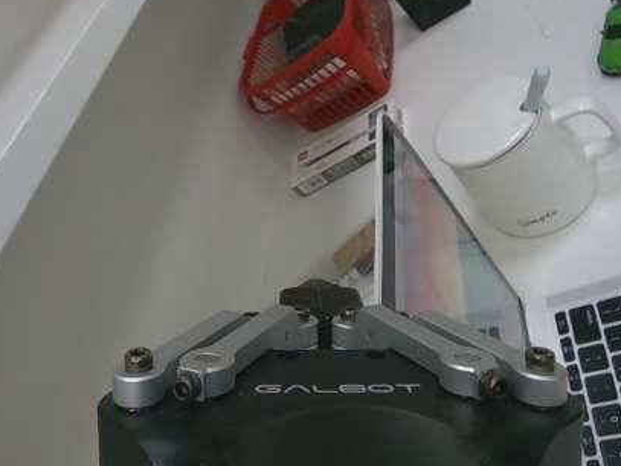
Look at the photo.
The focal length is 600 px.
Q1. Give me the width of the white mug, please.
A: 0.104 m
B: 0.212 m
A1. A: 0.104 m

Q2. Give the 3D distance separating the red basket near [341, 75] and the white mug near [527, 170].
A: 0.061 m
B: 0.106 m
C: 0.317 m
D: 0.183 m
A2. C: 0.317 m

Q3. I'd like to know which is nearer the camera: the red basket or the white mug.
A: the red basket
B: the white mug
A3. B: the white mug

